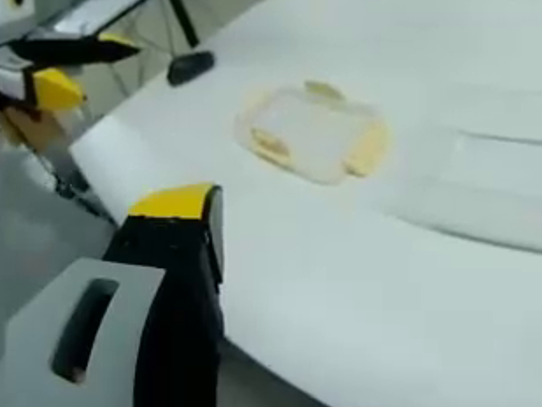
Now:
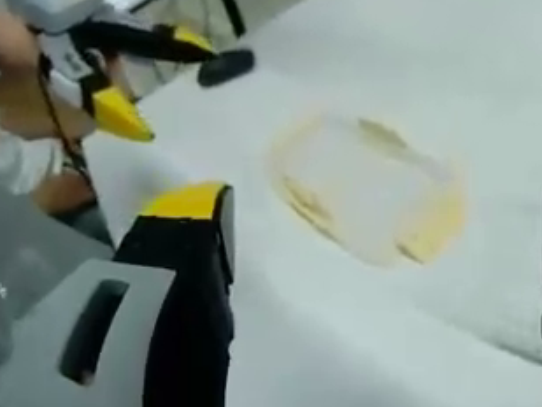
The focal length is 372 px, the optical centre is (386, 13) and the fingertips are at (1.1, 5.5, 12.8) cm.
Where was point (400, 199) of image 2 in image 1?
[343, 135]
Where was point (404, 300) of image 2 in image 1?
[350, 205]
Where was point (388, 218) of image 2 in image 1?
[335, 150]
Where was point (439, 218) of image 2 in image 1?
[375, 145]
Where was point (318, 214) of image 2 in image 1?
[279, 153]
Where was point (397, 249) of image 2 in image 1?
[343, 171]
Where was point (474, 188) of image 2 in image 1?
[403, 121]
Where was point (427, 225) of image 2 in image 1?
[365, 151]
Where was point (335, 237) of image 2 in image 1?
[293, 169]
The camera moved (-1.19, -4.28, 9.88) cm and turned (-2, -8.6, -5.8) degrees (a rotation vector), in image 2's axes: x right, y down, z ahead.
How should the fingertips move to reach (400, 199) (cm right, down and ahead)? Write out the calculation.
In image 1: (343, 135)
Lens distortion: too large to triangulate
Depth by eye ≈ 28.8 cm
Right of the camera ≈ 1.2 cm
Down from the camera ≈ 15.8 cm
From the fingertips = (right, down, depth) − fingertips = (1.2, 15.8, 28.8) − (1.1, 5.5, 12.8) = (0.1, 10.3, 16.0) cm
Would the fingertips close on that exact spot? no
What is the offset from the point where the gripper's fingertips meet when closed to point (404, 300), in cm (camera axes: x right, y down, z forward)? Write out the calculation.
In image 1: (350, 205)
Lens distortion: too large to triangulate
Depth by eye ≈ 20.0 cm
Right of the camera ≈ 1.2 cm
Down from the camera ≈ 19.9 cm
From the fingertips = (right, down, depth) − fingertips = (1.2, 19.9, 20.0) − (1.1, 5.5, 12.8) = (0.1, 14.4, 7.2) cm
Would the fingertips close on that exact spot? no
